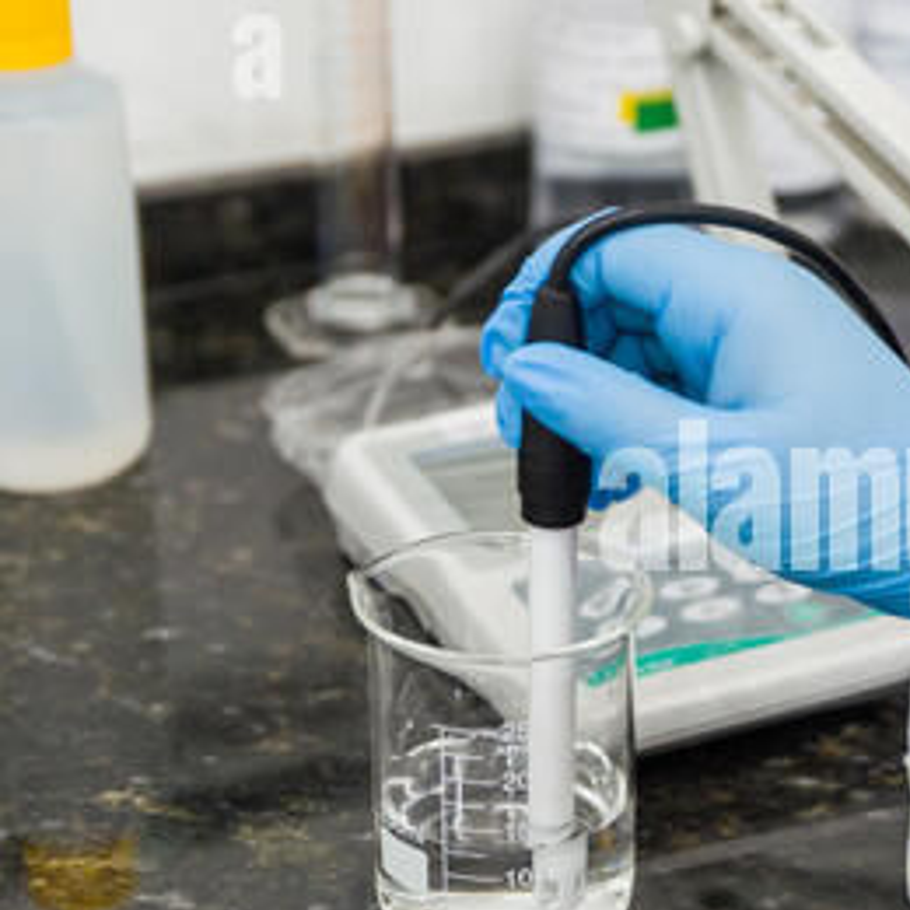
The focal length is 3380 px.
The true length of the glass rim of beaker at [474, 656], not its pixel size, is 7.7cm.
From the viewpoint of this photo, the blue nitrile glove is 87.2cm away.
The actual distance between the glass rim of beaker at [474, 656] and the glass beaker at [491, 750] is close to 7.0cm.
